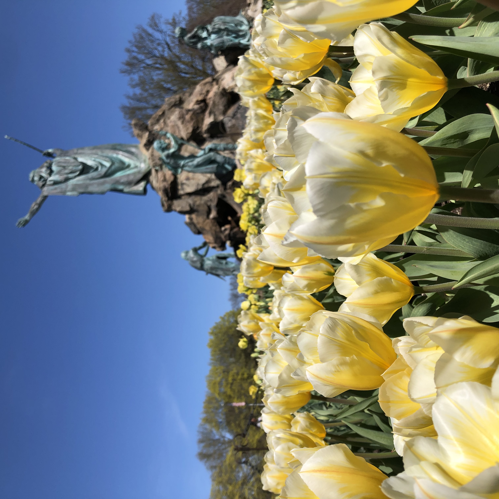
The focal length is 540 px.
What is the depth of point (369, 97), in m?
0.32
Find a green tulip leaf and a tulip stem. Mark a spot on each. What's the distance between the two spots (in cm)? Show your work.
Green tulip leaf: at (429, 260), depth ≈ 35.2 cm
Tulip stem: at (422, 250), depth ≈ 34.1 cm
Offset across the image ≈ 1.0 cm
Depth offset = 35.2 − 34.1 = 1.1 cm
Total distance = √(offset across the image² + depth offset²) = √(1.0² + 1.1²) = 1.5 cm
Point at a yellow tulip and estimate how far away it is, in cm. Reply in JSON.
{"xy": [361, 185], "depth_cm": 29.4}
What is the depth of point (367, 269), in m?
0.34
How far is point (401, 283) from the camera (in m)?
0.34
